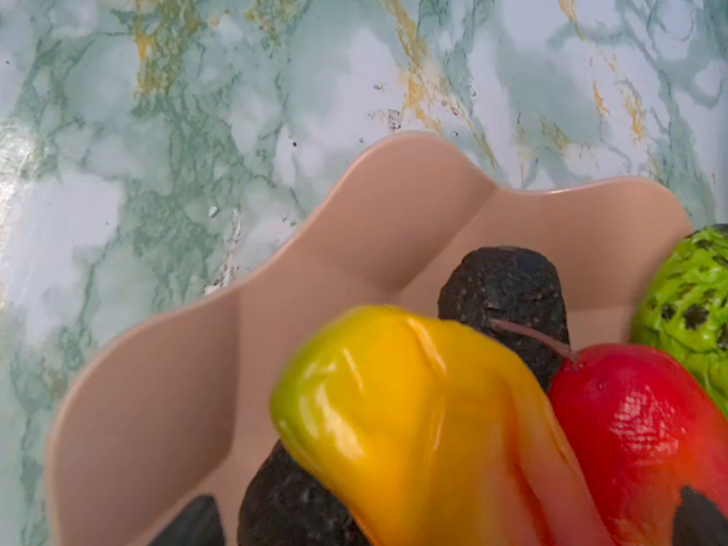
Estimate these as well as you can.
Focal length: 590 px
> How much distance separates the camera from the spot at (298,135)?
235 millimetres.
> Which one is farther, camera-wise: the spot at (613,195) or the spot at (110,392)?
The spot at (613,195).
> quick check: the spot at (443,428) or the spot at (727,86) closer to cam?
The spot at (443,428).
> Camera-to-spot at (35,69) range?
215 millimetres.
